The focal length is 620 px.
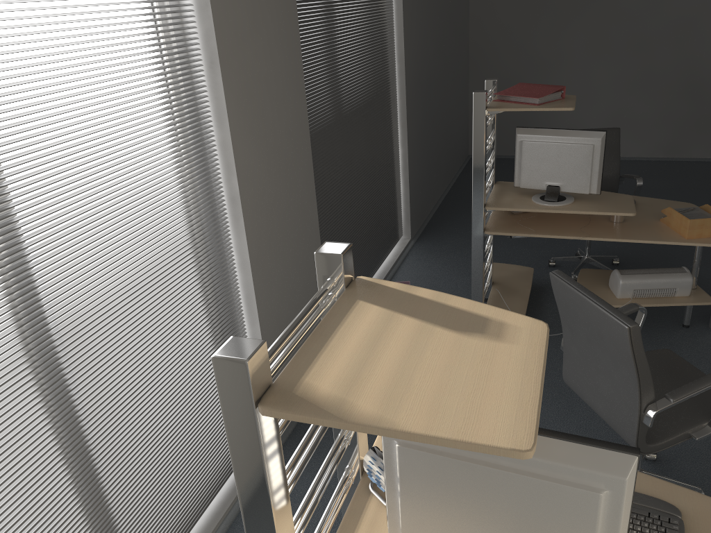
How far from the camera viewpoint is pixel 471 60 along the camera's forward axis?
7737 mm

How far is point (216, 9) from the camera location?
2.39 metres

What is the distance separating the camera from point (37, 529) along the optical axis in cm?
182

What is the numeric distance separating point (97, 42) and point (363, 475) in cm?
164

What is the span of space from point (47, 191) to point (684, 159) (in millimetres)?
7486

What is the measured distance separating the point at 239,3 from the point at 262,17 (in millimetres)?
200

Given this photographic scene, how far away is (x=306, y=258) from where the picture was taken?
3.39m

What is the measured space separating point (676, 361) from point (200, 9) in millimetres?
2477

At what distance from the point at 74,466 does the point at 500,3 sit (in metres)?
7.11

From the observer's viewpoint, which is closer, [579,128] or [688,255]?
[688,255]

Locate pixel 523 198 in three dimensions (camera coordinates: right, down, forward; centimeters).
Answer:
(104, -42, 380)

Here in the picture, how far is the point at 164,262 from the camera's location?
231cm

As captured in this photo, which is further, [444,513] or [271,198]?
[271,198]

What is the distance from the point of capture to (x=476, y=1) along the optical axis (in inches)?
293

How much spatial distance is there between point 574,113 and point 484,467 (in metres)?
7.19

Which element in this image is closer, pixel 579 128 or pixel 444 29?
pixel 444 29

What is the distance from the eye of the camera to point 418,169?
5.66 m

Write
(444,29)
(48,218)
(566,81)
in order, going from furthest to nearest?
(566,81) → (444,29) → (48,218)

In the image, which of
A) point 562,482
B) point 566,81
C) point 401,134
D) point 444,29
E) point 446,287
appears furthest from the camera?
point 566,81

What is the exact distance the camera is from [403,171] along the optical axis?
5346 mm

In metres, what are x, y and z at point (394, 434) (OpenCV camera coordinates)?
(0.06, 0.27, 1.00)

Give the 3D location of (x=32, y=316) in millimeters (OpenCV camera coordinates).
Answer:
(-921, 141, 1754)

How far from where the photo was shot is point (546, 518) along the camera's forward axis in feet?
4.02
